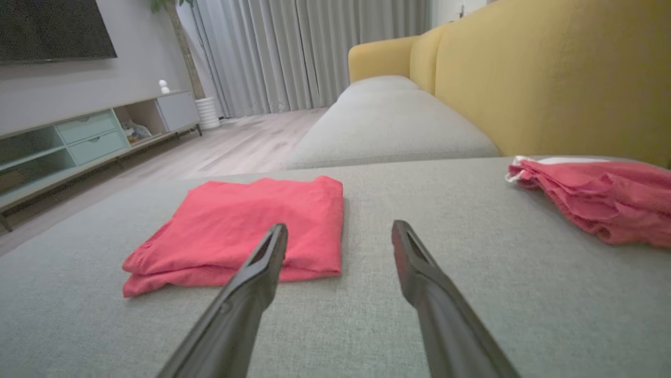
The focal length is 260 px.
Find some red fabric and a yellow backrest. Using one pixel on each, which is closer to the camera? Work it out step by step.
Red fabric: at (611, 195), depth ≈ 20.6 cm
Yellow backrest: at (553, 66), depth ≈ 46.5 cm
Depths: 20.6 < 46.5
Closer to the camera: red fabric
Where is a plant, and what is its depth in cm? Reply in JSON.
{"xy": [180, 35], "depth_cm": 277.6}
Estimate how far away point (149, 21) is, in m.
2.62
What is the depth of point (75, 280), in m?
0.28
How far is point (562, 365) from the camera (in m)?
0.15
